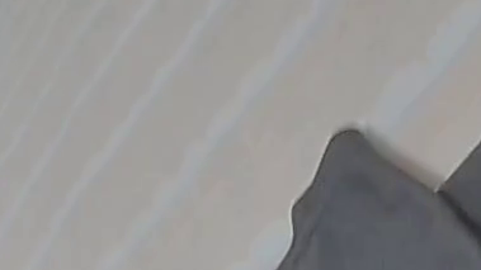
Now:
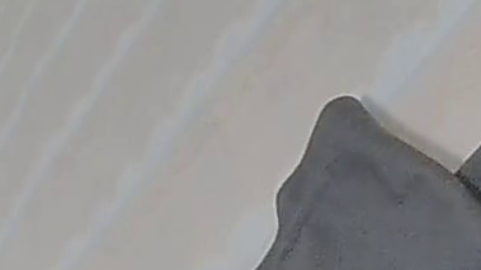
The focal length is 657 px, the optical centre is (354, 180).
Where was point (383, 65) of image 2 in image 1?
[383, 100]
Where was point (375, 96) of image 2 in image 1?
[375, 127]
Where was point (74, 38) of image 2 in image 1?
[112, 69]
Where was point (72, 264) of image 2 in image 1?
out of view
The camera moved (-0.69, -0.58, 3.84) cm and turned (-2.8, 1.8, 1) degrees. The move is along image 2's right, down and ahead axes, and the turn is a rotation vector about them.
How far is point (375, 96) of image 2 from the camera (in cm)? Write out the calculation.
Same point in image 1: (375, 127)
Lens distortion: small
Corrected for the turn = (375, 127) rotated by (2.8, -1.8, -1) degrees = (353, 94)
Shift in x = 353 − 375 = -22 px
Pixels from centre = 353 − 354 = -1 px
Depth = (focal length × move right − pixels from centre × move ahead) / shift = (657 × (-0.69) − (-1) × 3.84) / (-22) = (-453.33 − (-3.84)) / (-22) = -449.49 / (-22) = 20.4 cm
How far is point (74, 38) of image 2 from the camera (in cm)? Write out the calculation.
Same point in image 1: (112, 69)
Lens distortion: too large to triangulate
Depth by eye ≈ 39.2 cm
